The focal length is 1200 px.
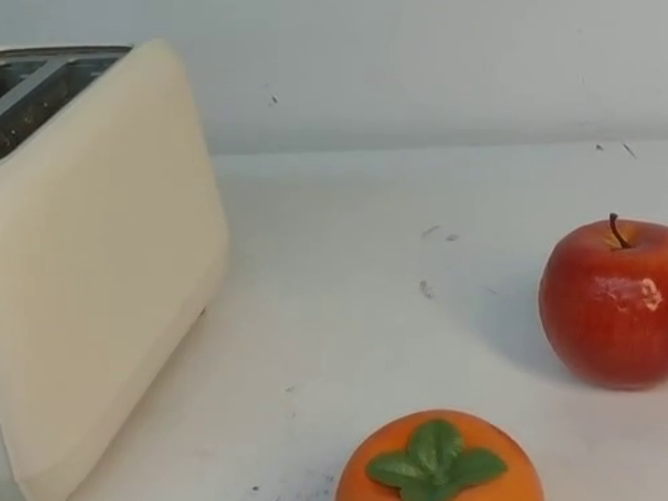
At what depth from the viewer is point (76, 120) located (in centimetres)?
56.0

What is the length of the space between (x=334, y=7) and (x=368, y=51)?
0.132 feet

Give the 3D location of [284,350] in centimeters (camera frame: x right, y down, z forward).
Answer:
(-2.7, 5.6, 67.1)

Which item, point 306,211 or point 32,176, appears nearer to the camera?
point 32,176

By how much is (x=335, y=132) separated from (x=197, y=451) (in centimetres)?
36.1

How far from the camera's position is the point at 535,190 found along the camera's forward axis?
79.9 cm

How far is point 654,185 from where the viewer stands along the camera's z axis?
78.0 cm

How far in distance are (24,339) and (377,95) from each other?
0.429m

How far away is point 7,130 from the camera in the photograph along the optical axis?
0.573 metres

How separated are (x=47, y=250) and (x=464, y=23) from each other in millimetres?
410

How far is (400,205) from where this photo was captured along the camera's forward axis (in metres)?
0.807

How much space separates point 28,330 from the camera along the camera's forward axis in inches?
20.14

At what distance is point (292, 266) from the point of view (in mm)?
751

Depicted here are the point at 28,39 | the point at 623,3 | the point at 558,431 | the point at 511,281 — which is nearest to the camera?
the point at 558,431

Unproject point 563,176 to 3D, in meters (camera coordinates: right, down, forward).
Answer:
(0.154, -0.050, 0.809)

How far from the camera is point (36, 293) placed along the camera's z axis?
51.6 cm

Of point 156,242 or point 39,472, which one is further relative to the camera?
point 156,242

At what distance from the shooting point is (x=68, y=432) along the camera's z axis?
54.4cm

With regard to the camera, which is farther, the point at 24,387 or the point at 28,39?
the point at 28,39

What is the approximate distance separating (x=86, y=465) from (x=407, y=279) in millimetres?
238

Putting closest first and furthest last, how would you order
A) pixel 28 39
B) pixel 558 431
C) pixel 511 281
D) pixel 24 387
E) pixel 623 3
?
pixel 24 387
pixel 558 431
pixel 511 281
pixel 623 3
pixel 28 39

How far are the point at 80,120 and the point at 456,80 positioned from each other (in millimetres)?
366

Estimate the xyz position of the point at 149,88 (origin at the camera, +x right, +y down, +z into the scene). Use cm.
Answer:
(-9.5, -8.3, 61.2)
